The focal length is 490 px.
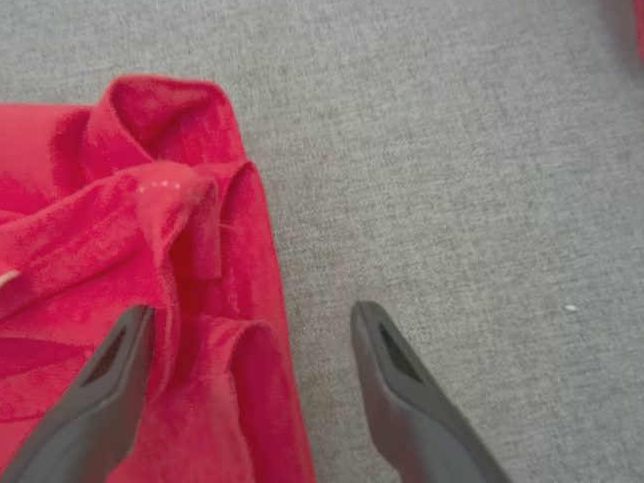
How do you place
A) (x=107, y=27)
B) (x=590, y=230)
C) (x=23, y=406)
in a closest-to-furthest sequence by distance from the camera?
(x=23, y=406) → (x=590, y=230) → (x=107, y=27)

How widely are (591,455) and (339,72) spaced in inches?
4.84

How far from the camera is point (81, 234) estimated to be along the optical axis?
11.6 cm

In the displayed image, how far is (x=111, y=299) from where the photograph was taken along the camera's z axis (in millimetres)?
117

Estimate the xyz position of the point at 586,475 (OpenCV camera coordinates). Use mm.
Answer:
(62, 54, 114)

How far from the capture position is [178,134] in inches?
5.61

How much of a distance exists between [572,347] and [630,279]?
2.4 cm

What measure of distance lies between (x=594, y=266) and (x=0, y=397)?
6.10 inches

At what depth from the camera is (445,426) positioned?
7.5 cm

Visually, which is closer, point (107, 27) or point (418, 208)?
point (418, 208)

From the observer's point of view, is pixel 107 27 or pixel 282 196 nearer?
pixel 282 196

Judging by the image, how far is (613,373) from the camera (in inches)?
4.81

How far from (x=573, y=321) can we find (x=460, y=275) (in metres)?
0.03

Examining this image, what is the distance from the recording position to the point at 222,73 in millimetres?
156

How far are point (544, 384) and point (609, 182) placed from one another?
0.06m

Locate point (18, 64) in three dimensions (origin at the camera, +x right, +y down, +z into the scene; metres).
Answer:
(-0.100, -0.059, 0.160)

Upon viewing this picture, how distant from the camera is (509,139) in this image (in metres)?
0.15

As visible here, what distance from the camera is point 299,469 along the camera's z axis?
0.11m

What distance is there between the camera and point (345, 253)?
13.2cm

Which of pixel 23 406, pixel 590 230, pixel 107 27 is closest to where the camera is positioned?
pixel 23 406

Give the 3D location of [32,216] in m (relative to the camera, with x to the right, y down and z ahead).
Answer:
(-0.070, -0.006, 0.114)

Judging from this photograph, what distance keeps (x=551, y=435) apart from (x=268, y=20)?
5.70 inches

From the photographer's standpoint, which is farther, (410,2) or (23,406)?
(410,2)
